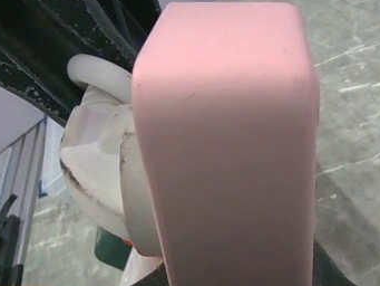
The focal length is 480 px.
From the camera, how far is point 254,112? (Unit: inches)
about 3 in

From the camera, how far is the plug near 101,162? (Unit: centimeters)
about 11 cm

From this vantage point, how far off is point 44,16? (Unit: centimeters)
about 12 cm

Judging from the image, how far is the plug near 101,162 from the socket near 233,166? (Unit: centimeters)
about 4 cm

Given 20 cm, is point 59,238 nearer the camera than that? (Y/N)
N

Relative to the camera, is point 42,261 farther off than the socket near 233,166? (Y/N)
Y

